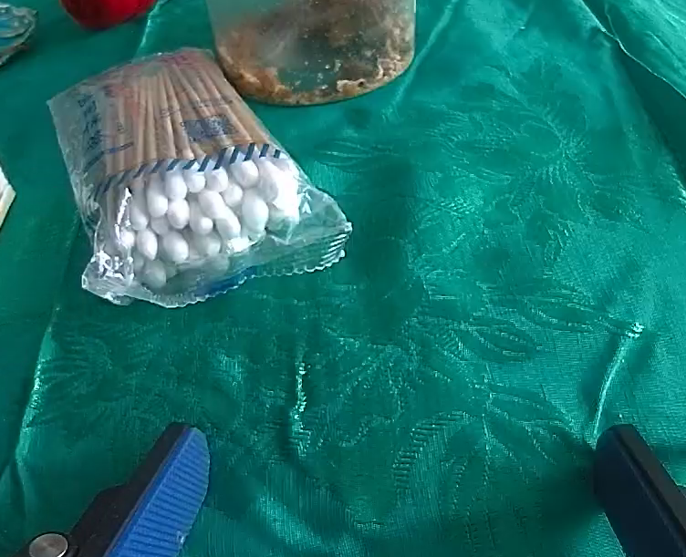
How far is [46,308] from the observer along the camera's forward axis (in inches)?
5.92

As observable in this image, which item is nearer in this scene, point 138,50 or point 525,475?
point 525,475

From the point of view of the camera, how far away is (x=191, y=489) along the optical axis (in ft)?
0.343

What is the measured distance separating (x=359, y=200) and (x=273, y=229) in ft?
0.117

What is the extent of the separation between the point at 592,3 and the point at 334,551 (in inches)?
10.68

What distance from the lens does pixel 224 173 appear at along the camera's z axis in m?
0.138

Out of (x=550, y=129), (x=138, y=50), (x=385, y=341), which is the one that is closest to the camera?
(x=385, y=341)

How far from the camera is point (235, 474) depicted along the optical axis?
0.115 metres

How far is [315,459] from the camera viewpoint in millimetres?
116

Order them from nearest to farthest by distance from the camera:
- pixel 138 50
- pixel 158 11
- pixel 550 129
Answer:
1. pixel 550 129
2. pixel 138 50
3. pixel 158 11

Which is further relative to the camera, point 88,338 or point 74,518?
point 88,338

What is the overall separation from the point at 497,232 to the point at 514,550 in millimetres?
85

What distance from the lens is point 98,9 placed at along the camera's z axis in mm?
251

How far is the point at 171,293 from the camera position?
13.8cm

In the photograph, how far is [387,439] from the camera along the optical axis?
117mm

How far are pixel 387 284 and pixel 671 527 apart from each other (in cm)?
9.1

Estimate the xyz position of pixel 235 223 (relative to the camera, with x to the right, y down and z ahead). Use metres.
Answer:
(-0.026, -0.013, 0.134)

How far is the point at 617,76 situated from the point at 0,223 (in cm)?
24.1

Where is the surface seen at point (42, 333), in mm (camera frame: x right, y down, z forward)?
(-87, 15, 145)

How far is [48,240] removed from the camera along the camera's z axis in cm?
16.9

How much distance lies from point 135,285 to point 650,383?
0.127 metres

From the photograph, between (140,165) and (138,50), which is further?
(138,50)

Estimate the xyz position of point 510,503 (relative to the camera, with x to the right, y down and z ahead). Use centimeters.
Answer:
(3.3, 4.6, 10.4)
